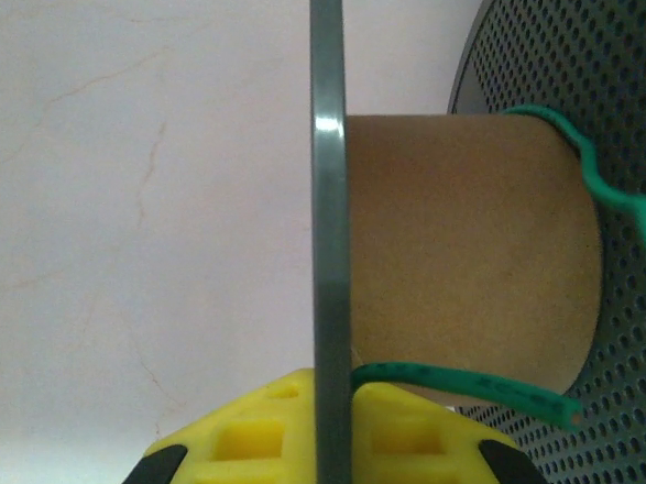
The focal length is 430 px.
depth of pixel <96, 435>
Estimated at 356 millimeters.
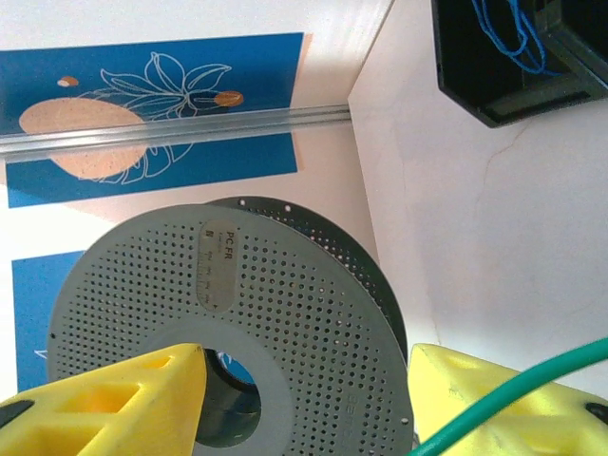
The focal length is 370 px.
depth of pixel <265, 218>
Estimated at 166 millimeters.
